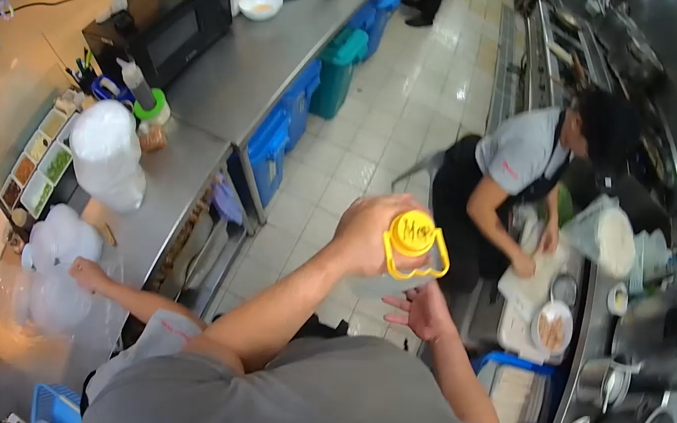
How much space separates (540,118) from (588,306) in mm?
705

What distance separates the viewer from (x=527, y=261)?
0.95 m

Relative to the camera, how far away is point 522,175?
31.51 inches

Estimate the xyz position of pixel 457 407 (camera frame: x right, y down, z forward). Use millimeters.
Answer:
(203, 332, 426)

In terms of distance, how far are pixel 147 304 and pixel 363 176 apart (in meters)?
1.57

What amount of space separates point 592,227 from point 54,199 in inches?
76.58

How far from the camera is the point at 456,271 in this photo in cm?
141.4

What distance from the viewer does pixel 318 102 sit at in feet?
5.85

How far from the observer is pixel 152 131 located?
30.12 inches

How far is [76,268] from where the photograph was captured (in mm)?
511

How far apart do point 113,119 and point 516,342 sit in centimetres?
139.9

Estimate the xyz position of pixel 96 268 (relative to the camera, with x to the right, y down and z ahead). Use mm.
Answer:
(-513, 119, 507)

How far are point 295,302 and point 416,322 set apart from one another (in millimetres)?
322

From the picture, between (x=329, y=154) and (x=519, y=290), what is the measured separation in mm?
1354

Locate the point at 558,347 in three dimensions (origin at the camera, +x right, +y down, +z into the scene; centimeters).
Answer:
(83.2, 51.0, 87.6)

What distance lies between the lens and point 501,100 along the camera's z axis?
2.51 meters

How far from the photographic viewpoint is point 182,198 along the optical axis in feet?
2.44

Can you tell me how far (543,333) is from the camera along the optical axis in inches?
36.22
